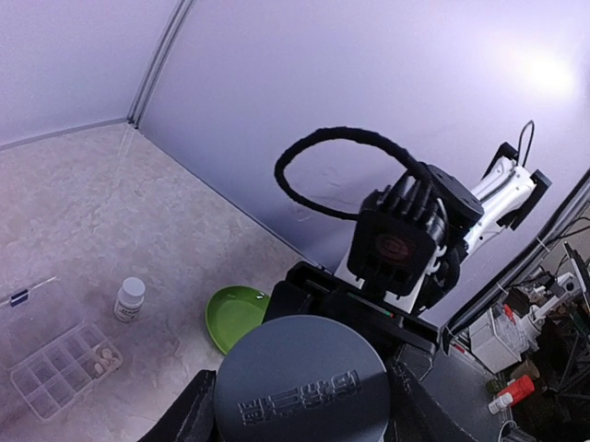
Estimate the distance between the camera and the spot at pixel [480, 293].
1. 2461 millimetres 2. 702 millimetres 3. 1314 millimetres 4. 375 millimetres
2
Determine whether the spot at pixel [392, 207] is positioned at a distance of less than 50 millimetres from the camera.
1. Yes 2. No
2
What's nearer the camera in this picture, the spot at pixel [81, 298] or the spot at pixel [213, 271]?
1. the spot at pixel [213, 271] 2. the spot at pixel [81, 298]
2
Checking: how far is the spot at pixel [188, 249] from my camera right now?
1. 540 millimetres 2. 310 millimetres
1
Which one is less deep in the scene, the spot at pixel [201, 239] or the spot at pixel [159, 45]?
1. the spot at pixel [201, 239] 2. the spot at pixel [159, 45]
1
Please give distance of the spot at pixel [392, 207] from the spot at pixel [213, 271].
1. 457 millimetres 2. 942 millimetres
1
